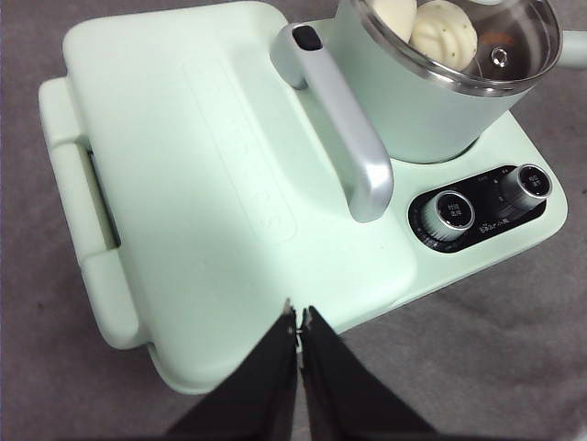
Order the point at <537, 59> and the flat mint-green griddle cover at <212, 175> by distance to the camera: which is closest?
The nearer one is the flat mint-green griddle cover at <212, 175>.
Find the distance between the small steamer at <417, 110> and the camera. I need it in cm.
About 28.7 cm.
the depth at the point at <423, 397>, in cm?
About 31.9 cm.
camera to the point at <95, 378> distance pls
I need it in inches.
Maybe 10.9 in.
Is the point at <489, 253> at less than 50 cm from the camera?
Yes
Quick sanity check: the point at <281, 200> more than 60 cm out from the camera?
No
